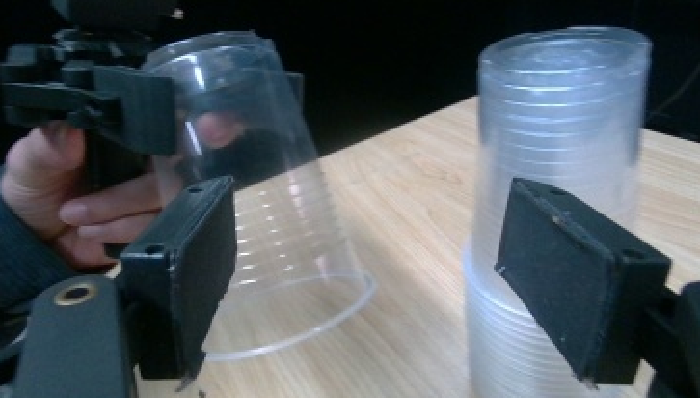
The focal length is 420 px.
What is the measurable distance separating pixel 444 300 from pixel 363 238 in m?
0.099

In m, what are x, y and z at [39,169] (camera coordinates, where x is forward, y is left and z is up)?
(0.181, 0.140, 0.013)

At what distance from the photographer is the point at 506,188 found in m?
0.155

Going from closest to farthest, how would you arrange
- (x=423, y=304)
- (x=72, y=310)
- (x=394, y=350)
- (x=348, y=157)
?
(x=72, y=310) < (x=394, y=350) < (x=423, y=304) < (x=348, y=157)

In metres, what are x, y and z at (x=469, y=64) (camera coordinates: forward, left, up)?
(1.265, -0.357, 0.403)

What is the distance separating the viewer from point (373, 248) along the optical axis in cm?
36.1

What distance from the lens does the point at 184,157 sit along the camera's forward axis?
0.125m

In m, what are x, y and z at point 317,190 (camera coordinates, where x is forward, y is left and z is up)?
(0.140, 0.011, 0.003)

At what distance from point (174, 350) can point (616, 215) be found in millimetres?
147

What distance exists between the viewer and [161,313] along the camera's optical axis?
67 millimetres

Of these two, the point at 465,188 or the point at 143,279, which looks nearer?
the point at 143,279

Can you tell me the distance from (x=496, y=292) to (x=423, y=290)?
136mm

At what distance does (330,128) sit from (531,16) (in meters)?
0.711

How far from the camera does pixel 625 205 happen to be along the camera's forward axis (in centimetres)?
15.0

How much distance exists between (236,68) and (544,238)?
0.095m

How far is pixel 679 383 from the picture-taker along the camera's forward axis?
6.6cm

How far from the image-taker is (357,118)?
110.2 cm

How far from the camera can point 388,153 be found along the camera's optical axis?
0.501m

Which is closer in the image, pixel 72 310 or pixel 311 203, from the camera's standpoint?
pixel 72 310

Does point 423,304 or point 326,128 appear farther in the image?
point 326,128

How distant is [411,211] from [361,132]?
2.483 feet

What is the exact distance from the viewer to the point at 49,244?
226 mm

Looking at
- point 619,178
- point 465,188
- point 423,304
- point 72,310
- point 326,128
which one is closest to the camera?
point 72,310
